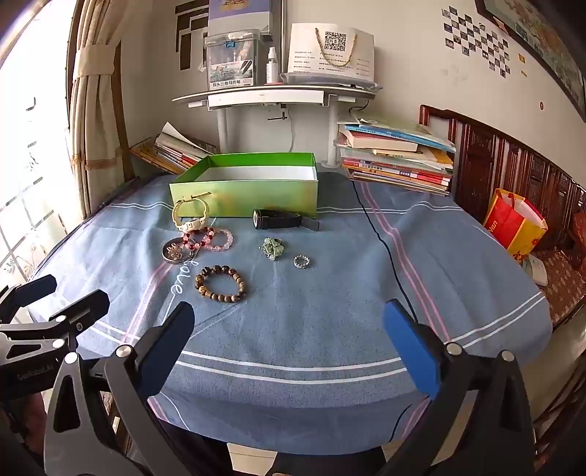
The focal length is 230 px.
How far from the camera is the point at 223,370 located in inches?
7.00

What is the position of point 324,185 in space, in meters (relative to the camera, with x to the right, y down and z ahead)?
(0.085, -0.128, 0.531)

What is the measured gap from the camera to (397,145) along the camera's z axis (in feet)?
1.506

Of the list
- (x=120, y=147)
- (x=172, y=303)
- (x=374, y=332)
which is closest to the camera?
(x=374, y=332)

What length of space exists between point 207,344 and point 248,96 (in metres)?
0.443

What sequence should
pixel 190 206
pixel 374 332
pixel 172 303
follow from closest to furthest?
pixel 374 332
pixel 172 303
pixel 190 206

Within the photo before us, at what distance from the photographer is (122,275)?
0.273 m

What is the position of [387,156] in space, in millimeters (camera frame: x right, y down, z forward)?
(233, -194, 475)

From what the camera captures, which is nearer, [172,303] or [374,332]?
[374,332]

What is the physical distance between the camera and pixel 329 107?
623 millimetres

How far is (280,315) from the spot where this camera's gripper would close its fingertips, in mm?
117

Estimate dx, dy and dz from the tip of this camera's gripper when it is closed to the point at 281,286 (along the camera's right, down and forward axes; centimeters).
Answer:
(-1.1, 2.2, 14.1)

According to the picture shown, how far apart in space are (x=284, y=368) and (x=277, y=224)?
232mm

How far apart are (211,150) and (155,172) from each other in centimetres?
21.5

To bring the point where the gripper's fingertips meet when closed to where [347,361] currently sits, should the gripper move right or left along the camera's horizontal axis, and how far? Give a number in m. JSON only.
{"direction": "right", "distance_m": 0.054}

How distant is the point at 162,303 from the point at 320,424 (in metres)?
0.221

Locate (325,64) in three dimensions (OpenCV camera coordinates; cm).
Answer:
(9.6, -46.6, 46.7)

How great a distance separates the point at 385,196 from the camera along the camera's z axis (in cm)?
48.3

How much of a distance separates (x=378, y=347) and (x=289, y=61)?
664 millimetres

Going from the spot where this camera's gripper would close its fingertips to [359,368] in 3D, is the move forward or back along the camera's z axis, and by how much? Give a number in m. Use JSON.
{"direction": "forward", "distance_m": 0.050}

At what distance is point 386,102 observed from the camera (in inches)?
23.96

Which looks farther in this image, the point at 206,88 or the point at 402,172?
the point at 206,88

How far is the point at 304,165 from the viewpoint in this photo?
1.784ft

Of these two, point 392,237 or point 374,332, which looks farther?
point 392,237

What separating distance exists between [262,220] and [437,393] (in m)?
0.329

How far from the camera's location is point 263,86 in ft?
1.274

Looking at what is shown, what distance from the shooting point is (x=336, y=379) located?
0.563ft
